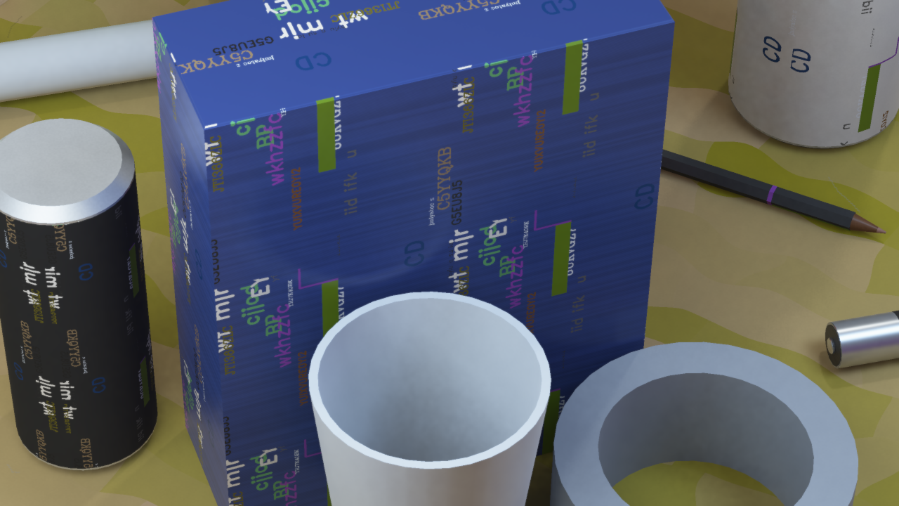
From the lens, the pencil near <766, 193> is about 107.9cm away.
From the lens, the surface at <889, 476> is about 97.8cm away.
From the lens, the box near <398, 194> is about 86.2cm away.
